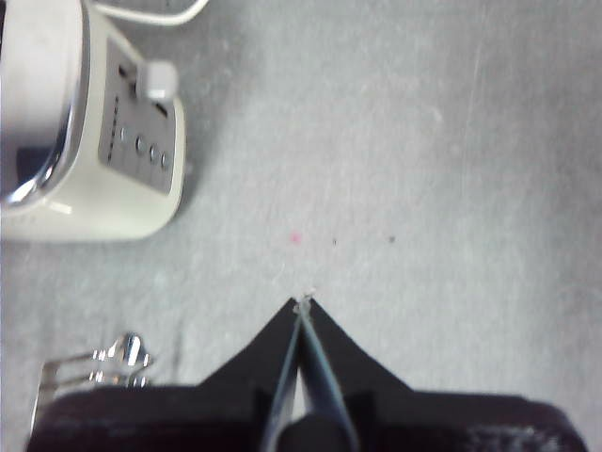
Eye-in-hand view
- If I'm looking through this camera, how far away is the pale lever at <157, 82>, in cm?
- 28.2 centimeters.
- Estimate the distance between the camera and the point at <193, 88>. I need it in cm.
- 42.2 centimeters.
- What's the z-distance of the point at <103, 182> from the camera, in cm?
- 27.3 centimeters.
